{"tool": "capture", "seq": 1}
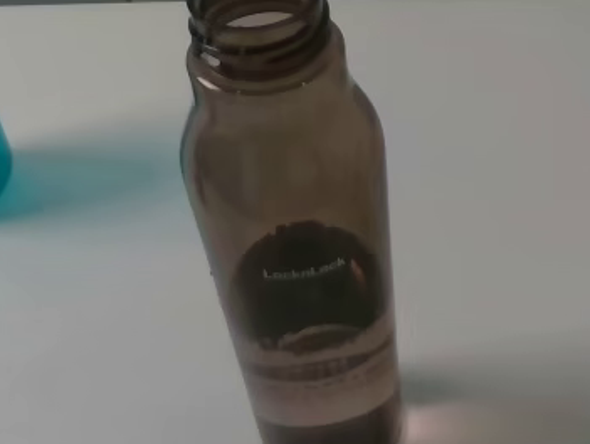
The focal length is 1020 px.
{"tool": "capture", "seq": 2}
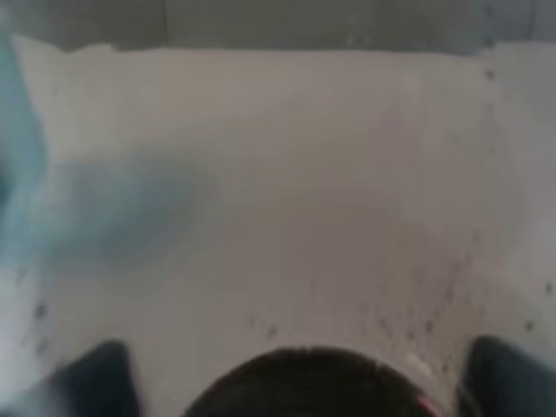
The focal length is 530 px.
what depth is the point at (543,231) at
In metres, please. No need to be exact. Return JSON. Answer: {"estimate_m": 0.27}
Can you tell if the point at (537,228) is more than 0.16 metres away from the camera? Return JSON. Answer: {"estimate": true}
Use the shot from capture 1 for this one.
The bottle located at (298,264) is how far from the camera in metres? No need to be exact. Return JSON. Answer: {"estimate_m": 0.32}
